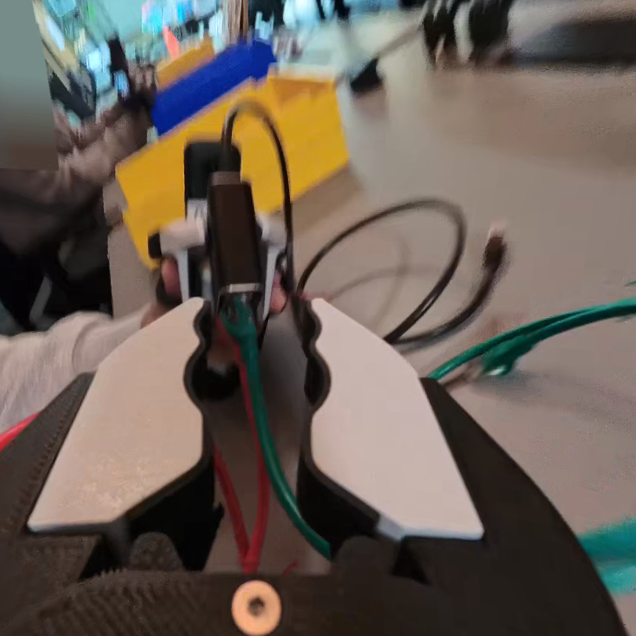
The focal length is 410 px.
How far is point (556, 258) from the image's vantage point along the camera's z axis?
0.31 m

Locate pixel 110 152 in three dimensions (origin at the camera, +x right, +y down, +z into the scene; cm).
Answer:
(-52.1, -41.0, 95.6)

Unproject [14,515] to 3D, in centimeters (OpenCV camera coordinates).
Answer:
(-4.8, 3.1, 5.7)

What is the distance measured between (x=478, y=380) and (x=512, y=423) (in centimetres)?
3.2

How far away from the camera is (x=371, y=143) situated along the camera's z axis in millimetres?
547

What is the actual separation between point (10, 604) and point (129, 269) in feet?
1.89

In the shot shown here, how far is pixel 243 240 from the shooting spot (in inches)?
7.27

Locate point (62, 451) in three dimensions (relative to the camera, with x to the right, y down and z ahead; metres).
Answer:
(-0.047, 0.024, 0.068)

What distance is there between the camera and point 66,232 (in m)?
0.88

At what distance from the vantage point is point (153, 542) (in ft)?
0.18

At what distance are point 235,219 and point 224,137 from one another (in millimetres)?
106

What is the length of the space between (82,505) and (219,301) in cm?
13.2

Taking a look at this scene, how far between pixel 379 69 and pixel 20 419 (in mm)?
695

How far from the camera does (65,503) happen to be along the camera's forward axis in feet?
0.20

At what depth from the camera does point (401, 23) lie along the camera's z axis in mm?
876

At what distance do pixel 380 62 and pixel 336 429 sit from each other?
839 mm

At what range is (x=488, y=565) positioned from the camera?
6.3cm

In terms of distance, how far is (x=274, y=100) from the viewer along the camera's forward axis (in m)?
0.63
